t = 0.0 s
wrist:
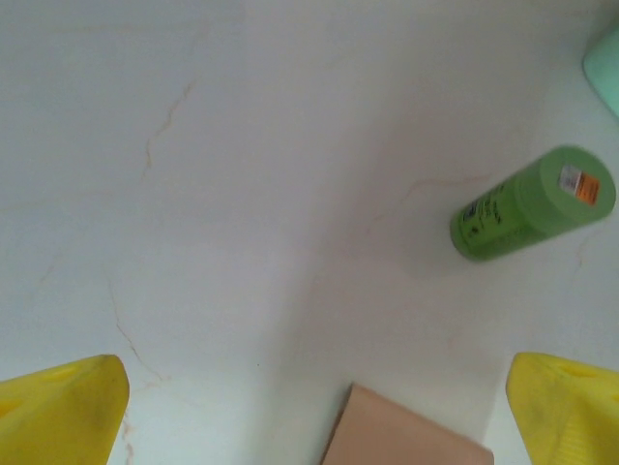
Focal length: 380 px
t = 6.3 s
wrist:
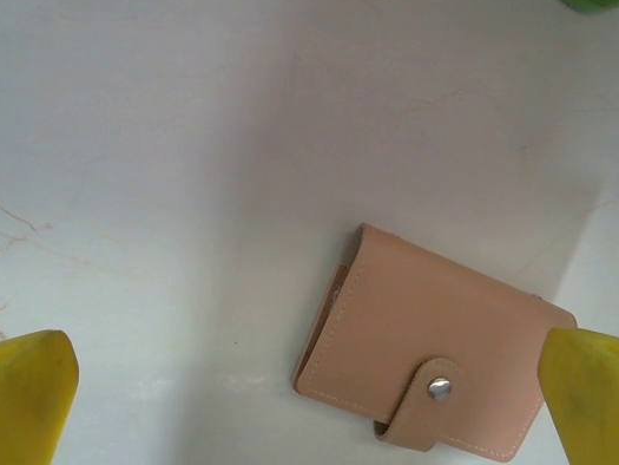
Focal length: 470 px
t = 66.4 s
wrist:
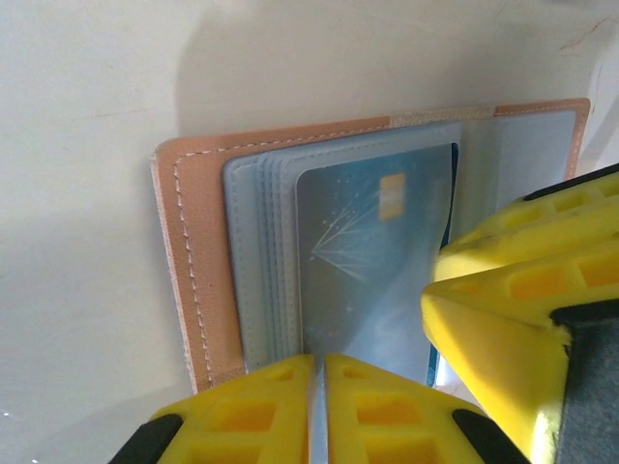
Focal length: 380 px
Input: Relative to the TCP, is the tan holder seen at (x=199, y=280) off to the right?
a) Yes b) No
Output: b)
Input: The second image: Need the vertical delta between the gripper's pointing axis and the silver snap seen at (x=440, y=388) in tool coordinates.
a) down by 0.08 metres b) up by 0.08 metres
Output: a)
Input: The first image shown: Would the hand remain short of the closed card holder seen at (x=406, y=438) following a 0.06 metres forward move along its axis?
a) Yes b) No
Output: a)
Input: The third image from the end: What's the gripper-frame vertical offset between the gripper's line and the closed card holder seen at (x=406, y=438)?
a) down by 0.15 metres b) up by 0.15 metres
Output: a)
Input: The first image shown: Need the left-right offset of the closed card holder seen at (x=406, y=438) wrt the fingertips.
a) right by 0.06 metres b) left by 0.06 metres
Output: a)
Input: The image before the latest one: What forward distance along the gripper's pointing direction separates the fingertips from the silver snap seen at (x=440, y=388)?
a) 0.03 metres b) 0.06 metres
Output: b)
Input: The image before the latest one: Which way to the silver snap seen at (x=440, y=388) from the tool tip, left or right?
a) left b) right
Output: b)
